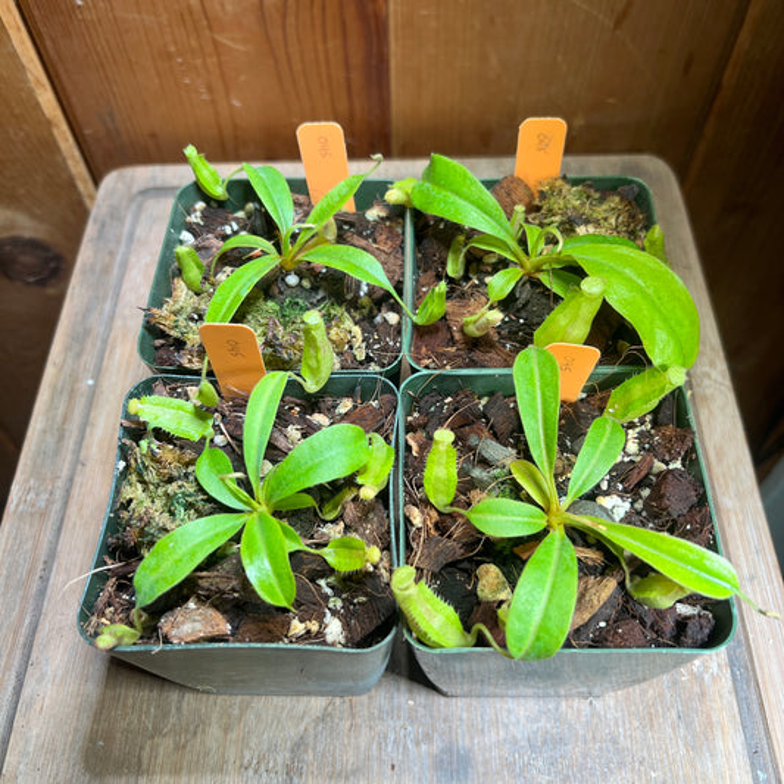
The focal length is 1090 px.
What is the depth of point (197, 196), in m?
0.36
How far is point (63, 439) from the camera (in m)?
0.35
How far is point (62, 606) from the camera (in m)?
0.32
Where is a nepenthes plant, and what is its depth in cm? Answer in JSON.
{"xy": [550, 533], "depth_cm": 28.0}
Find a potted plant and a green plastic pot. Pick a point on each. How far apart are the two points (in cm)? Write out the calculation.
Potted plant: at (552, 536), depth ≈ 27.8 cm
Green plastic pot: at (565, 661), depth ≈ 27.4 cm
Gap across the image ≈ 3.1 cm
Depth gap = 27.8 - 27.4 = 0.4 cm
Total distance = sqrt(gap across the image^2 + depth gap^2) = sqrt(3.1^2 + 0.4^2) = 3.1 cm
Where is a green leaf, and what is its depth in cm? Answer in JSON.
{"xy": [670, 556], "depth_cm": 26.9}
